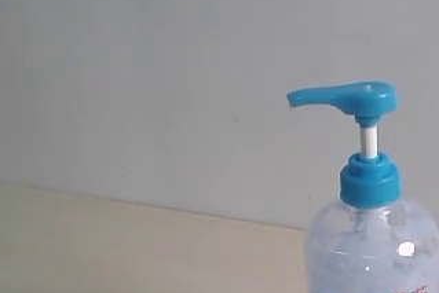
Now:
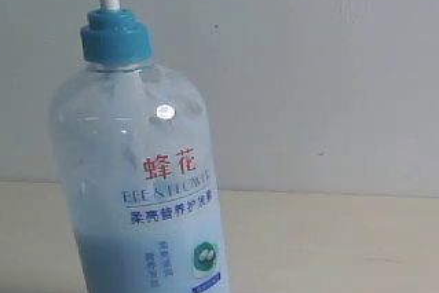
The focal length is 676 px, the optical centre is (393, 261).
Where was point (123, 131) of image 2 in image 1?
[367, 268]
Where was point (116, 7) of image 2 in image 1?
[374, 155]
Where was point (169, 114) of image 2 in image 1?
[410, 251]
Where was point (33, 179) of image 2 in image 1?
[265, 221]
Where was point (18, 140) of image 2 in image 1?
[257, 188]
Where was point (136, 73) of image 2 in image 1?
[385, 216]
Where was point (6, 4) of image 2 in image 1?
[260, 73]
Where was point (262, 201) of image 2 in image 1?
out of view
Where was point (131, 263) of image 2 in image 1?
out of view
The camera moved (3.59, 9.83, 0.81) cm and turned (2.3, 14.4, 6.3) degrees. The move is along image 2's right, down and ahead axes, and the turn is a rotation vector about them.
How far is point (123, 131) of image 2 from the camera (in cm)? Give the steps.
Same point in image 1: (367, 268)
Lens distortion: small
Corrected for the turn = (367, 268) rotated by (-2.3, -14.4, -6.3) degrees = (194, 309)
Shift in y = 309 - 131 = 178 px
Pixels from centre = 309 - 261 = 48 px
Depth = (focal length * move down - pixels from centre * move ahead) / shift = (676 * 9.83 - 48 * 0.81) / 178 = (6645.08 - 38.88) / 178 = 6606.2 / 178 = 37.1 cm
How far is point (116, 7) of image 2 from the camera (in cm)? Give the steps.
Same point in image 1: (374, 155)
Lens distortion: small
Corrected for the turn = (374, 155) rotated by (-2.3, -14.4, -6.3) degrees = (189, 191)
Shift in y = 191 - 7 = 184 px
Pixels from centre = 191 - 261 = -70 px
Depth = (focal length * move down - pixels from centre * move ahead) / shift = (676 * 9.83 - (-70) * 0.81) / 184 = (6645.08 - (-56.7)) / 184 = 6701.78 / 184 = 36.4 cm
